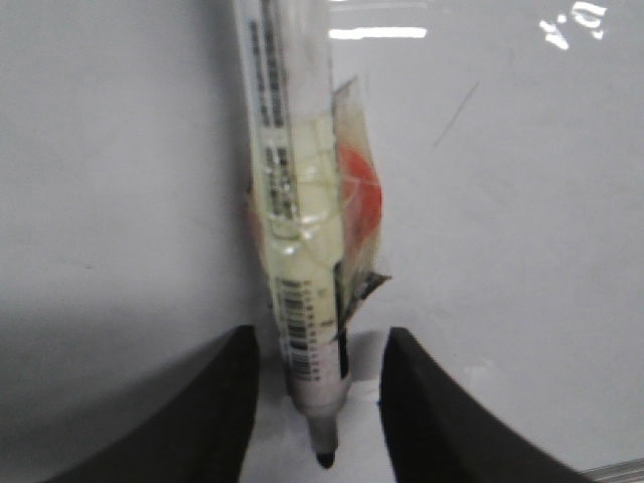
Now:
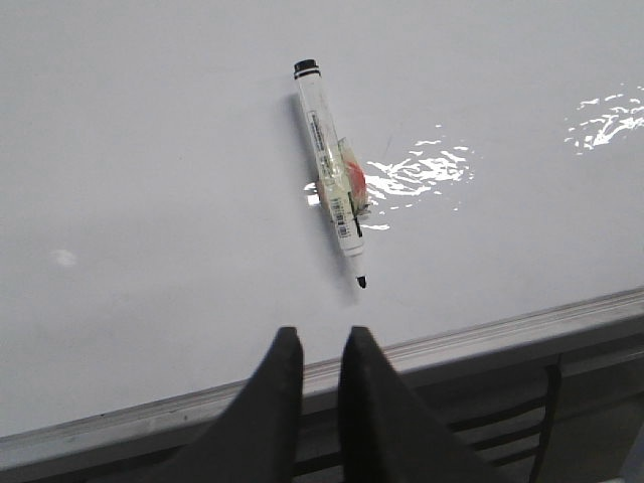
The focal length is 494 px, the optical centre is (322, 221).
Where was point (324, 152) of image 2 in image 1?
[282, 135]
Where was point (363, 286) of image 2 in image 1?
[327, 465]
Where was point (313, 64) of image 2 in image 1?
out of view
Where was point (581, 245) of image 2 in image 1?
out of view
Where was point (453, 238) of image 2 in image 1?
[537, 344]
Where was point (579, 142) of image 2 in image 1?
out of view
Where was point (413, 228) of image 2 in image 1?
[460, 318]
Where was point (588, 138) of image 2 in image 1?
out of view
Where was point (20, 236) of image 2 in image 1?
out of view
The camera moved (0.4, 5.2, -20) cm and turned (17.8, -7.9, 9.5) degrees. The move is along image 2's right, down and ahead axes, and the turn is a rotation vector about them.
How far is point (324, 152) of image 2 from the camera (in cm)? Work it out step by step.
Same point in image 1: (282, 135)
Lens distortion: small
With the camera's turn undone = (282, 135) rotated by (-17.8, 7.9, -9.5) degrees = (350, 291)
Parallax in y = 291 - 152 = 139 px
Pixels from centre = 291 - 221 = 70 px
Depth = (focal length * move down - pixels from centre * move ahead) / parallax = (494 * 5.2 - 70 * (-20)) / 139 = (2568.8 - (-1400)) / 139 = 3968.8 / 139 = 28.6 cm
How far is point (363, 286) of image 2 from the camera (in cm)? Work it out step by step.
Same point in image 1: (327, 465)
Lens distortion: small
With the camera's turn undone = (327, 465) rotated by (-17.8, 7.9, -9.5) degrees = (472, 695)
Parallax in y = 695 - 286 = 409 px
Pixels from centre = 695 - 221 = 474 px
Depth = (focal length * move down - pixels from centre * move ahead) / parallax = (494 * 5.2 - 474 * (-20)) / 409 = (2568.8 - (-9480)) / 409 = 12048.8 / 409 = 29.5 cm
